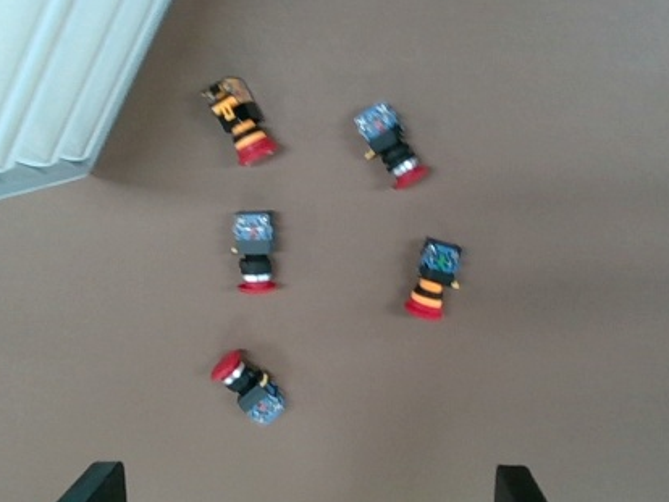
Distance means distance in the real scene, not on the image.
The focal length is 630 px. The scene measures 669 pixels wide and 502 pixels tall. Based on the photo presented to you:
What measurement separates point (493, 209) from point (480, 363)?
162mm

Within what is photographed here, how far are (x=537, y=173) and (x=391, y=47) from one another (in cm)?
18.3

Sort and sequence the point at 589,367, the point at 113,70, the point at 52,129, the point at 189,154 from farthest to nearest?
the point at 589,367 > the point at 189,154 > the point at 113,70 > the point at 52,129

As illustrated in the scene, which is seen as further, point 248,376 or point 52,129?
point 248,376

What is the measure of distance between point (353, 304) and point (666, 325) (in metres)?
0.323

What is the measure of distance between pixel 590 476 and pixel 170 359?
47.1 cm

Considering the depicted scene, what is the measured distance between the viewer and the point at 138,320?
2.107 feet

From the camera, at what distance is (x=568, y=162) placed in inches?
23.52

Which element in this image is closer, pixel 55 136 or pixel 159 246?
pixel 55 136

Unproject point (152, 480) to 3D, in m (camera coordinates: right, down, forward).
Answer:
(-0.199, 0.252, 0.683)

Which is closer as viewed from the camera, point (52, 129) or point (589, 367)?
point (52, 129)

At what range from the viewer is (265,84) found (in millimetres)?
588

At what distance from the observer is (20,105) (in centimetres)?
41.6

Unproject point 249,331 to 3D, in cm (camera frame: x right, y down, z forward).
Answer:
(-8.6, 8.3, 64.2)

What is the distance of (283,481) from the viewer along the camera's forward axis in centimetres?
68.0

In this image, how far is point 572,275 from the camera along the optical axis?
24.48 inches

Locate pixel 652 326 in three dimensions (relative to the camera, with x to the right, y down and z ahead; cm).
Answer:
(32.7, 7.8, 63.2)

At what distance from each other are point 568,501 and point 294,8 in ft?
1.927

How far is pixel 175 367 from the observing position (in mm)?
653

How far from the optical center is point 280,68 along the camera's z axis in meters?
0.585

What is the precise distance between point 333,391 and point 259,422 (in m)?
0.083

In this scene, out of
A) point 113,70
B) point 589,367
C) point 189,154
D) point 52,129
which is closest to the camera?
point 52,129

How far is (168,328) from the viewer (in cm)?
64.3
